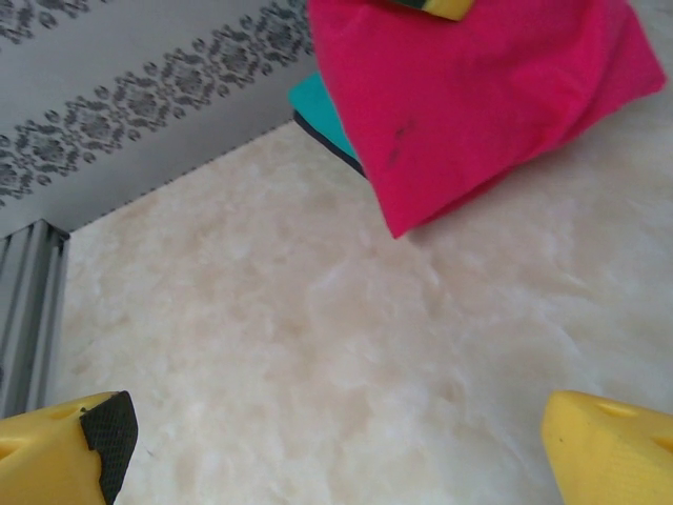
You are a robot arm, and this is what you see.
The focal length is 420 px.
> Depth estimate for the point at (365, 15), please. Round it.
0.24 metres
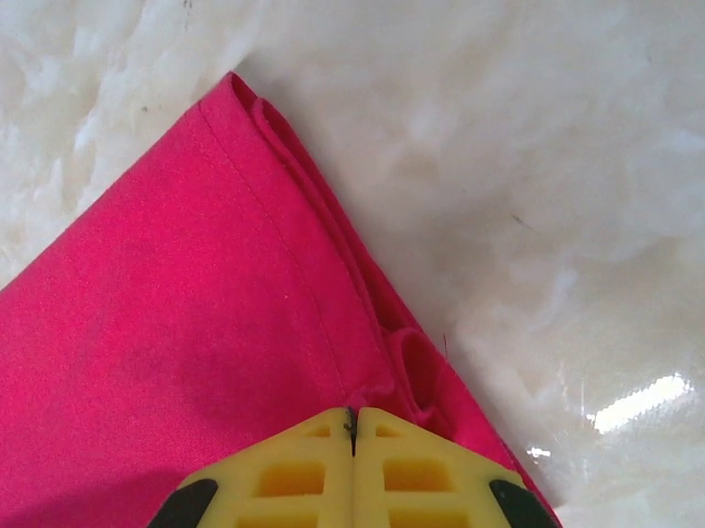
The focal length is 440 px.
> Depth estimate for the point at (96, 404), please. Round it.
0.17 metres
